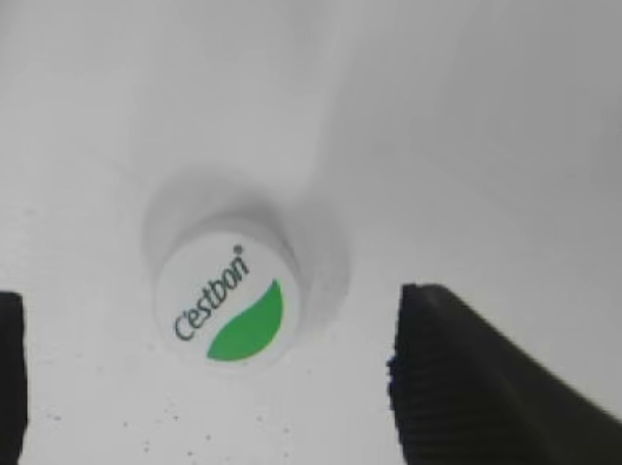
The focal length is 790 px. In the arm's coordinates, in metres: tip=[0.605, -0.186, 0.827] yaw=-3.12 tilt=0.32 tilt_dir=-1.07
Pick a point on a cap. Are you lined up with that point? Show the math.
Cap: pixel (229, 295)
Going straight down, the gripper lands at: (234, 291)
Error right in the picture ≈ -0.001 m
Error up in the picture ≈ 0.000 m
Picture right, in the arm's axes = (cos(yaw), sin(yaw)) = (cos(-3.12), sin(-3.12)) = (-1.000, -0.022)
Picture up, in the arm's axes = (-sin(yaw), cos(yaw)) = (0.022, -1.000)
Move = error right * picture right + error up * picture up = -0.001 * (-1.000, -0.022) + 0.000 * (0.022, -1.000) = (0.001, 0.000) m
Goal = tip + move = (0.605, -0.186) + (0.001, 0.000) = (0.606, -0.186) m
Length of the move = sqrt(0.001^2 + 0.000^2) = 0.001 m
Lined up (within 0.02 m)? 0.001 < 0.02, so yes
